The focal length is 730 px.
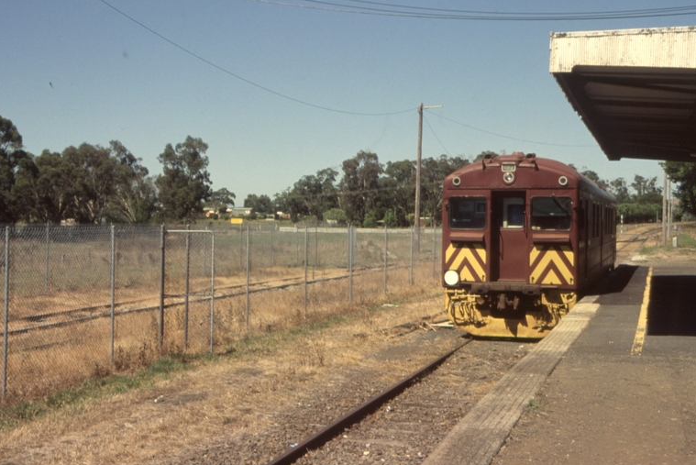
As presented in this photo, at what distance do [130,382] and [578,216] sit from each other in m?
7.73

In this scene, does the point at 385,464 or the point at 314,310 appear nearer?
the point at 385,464

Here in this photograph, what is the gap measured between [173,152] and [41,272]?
3738 centimetres

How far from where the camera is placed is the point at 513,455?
5753 millimetres

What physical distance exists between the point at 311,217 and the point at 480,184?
64622 mm

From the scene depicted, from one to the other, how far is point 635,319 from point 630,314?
2.23 feet

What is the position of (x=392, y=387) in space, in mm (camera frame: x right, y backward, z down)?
(550, -9099, 1935)

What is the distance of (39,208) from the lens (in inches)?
1737

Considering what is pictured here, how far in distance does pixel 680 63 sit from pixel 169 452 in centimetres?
711

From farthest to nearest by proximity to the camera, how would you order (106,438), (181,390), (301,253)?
(301,253) > (181,390) > (106,438)

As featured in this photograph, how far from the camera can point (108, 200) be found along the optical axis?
55200 mm

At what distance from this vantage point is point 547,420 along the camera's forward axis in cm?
664

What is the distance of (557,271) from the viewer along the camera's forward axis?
1257 centimetres

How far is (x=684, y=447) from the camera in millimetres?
5805

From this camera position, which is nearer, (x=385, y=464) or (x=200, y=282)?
(x=385, y=464)

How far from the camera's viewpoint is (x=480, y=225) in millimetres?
13021

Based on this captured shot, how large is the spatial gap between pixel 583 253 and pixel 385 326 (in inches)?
180

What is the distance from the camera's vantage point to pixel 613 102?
13041 millimetres

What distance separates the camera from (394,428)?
756 cm

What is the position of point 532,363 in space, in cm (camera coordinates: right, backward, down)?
(228, -901, 162)

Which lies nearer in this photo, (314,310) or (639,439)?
(639,439)

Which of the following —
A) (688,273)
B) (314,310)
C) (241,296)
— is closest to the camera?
(314,310)

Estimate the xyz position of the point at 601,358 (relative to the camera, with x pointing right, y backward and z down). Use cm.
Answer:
(320, -920, 159)
